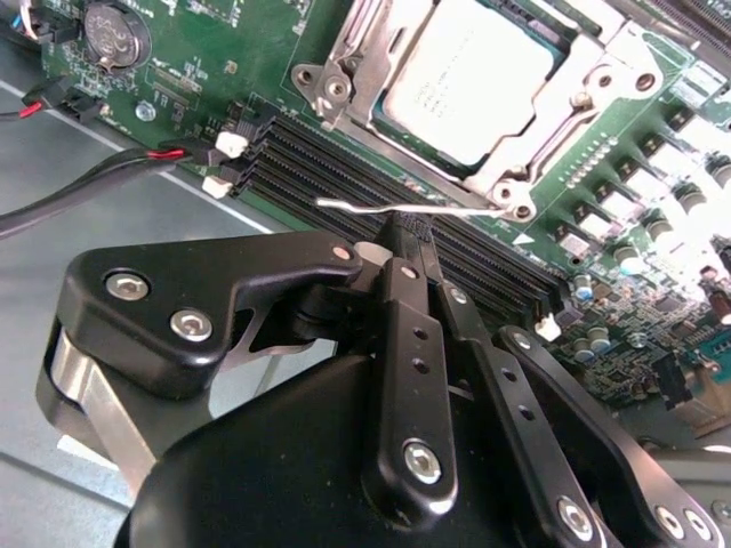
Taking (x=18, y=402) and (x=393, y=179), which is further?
(x=393, y=179)

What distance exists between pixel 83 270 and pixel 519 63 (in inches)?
5.00

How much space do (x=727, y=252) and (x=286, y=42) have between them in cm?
17.5

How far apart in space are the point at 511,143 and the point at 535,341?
6.8 centimetres

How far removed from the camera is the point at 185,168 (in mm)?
193

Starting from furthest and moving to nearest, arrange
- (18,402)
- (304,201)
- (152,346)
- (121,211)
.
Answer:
1. (304,201)
2. (121,211)
3. (18,402)
4. (152,346)

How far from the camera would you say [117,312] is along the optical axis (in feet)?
0.227

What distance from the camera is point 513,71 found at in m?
0.136

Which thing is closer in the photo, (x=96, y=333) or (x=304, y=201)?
(x=96, y=333)

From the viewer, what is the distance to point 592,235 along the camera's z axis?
6.55 inches

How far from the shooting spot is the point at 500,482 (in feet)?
0.244

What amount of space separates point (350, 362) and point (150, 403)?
0.116ft

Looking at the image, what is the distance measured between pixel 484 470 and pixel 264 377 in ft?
0.304

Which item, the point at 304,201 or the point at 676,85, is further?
the point at 304,201

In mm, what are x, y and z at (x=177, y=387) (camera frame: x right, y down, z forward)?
(-29, 18, 71)

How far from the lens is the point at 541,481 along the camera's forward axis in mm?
68

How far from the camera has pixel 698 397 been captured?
18.2 cm

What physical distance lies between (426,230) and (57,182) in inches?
5.32

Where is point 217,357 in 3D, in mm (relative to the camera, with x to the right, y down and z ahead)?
(-24, 14, 72)

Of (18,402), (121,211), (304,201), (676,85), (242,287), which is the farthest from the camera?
(304,201)

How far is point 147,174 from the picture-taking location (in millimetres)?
148

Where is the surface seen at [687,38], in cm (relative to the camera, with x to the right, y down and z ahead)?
(9.2, -6.7, 12.8)

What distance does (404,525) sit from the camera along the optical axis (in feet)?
0.199
